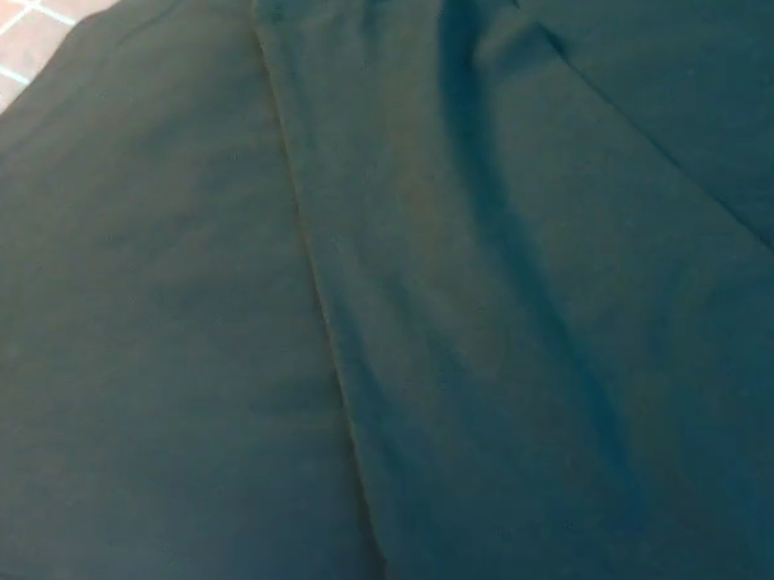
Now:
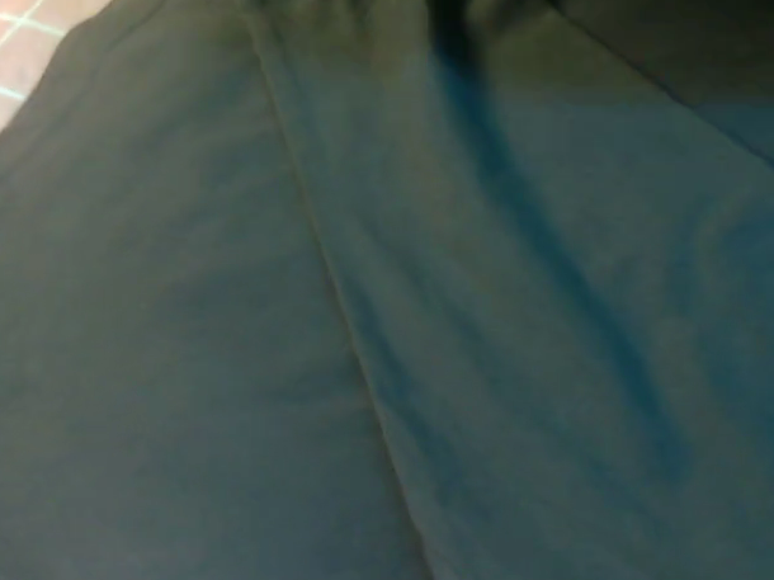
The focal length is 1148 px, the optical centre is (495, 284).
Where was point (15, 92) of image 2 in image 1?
[20, 75]
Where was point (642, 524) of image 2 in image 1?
[599, 570]
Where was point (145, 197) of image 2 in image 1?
[140, 195]
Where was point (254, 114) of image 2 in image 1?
[256, 126]
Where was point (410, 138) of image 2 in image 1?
[408, 168]
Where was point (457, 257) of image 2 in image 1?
[443, 289]
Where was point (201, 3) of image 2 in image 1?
[214, 9]
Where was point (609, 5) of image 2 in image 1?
[614, 62]
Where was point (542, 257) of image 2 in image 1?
[526, 298]
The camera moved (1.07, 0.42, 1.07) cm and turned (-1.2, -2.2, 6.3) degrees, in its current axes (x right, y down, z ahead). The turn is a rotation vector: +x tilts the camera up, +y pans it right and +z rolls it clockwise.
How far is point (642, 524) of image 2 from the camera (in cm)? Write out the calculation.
Match in image 1: (599, 570)
Lens distortion: small
With the camera's turn undone = (599, 570) rotated by (1.2, 2.2, -6.3) degrees = (672, 530)
Shift in x = 672 - 642 = 30 px
Pixels from centre = 672 - 495 = 177 px
Depth = (focal length · move right - pixels from centre · move ahead) / shift = (1148 · 1.07 - 177 · 1.07) / 30 = (1228.36 - 189.39) / 30 = 1038.97 / 30 = 34.6 cm
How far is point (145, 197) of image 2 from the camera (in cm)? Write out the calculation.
Match in image 1: (140, 195)
Lens distortion: small
With the camera's turn undone = (140, 195) rotated by (1.2, 2.2, -6.3) degrees = (178, 209)
Shift in x = 178 - 145 = 33 px
Pixels from centre = 178 - 495 = -317 px
Depth = (focal length · move right - pixels from centre · move ahead) / shift = (1148 · 1.07 - (-317) · 1.07) / 33 = (1228.36 - (-339.19)) / 33 = 1567.55 / 33 = 47.5 cm
